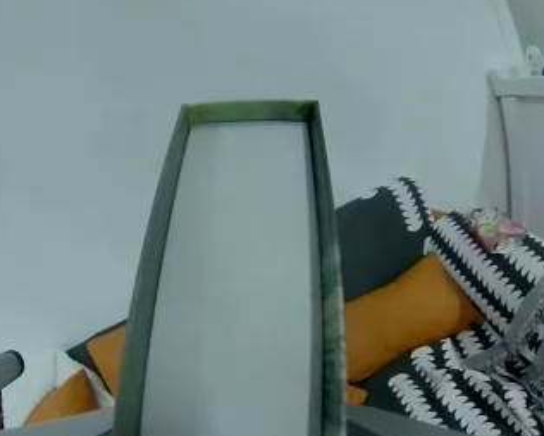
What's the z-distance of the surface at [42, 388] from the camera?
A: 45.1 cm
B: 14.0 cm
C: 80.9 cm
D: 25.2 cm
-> A: 45.1 cm
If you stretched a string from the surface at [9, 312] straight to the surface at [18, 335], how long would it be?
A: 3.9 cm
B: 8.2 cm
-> B: 8.2 cm
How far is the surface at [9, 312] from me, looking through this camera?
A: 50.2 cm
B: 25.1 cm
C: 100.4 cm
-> A: 50.2 cm
